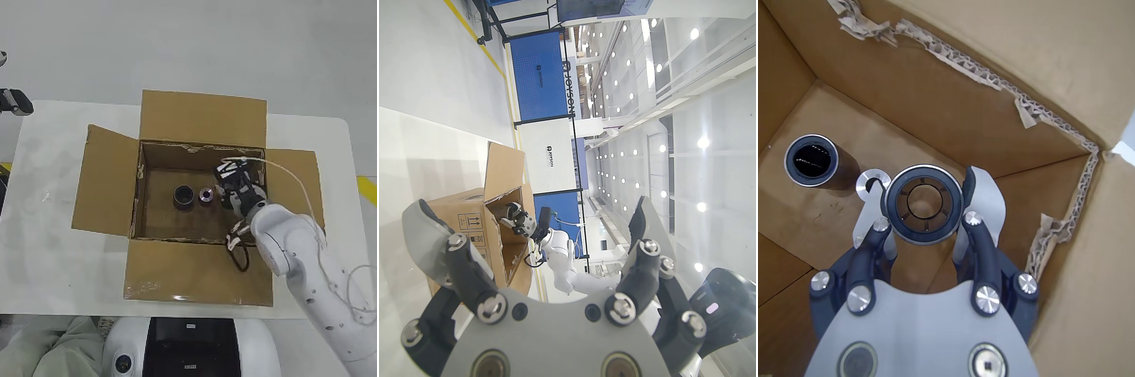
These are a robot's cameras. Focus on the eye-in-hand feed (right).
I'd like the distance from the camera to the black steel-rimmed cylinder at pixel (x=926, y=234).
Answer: About 10.1 cm from the camera.
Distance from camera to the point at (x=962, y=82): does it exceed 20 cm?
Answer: Nope.
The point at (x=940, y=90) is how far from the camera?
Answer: Roughly 12.1 cm.
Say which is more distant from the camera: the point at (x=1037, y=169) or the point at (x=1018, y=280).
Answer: The point at (x=1037, y=169).
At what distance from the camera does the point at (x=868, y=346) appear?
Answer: Looks like 4.4 cm.
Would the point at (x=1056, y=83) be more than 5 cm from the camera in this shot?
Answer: Yep.
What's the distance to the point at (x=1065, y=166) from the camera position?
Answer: 12.2 cm from the camera.
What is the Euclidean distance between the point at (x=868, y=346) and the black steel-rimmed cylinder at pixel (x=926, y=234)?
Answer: approx 6.0 cm
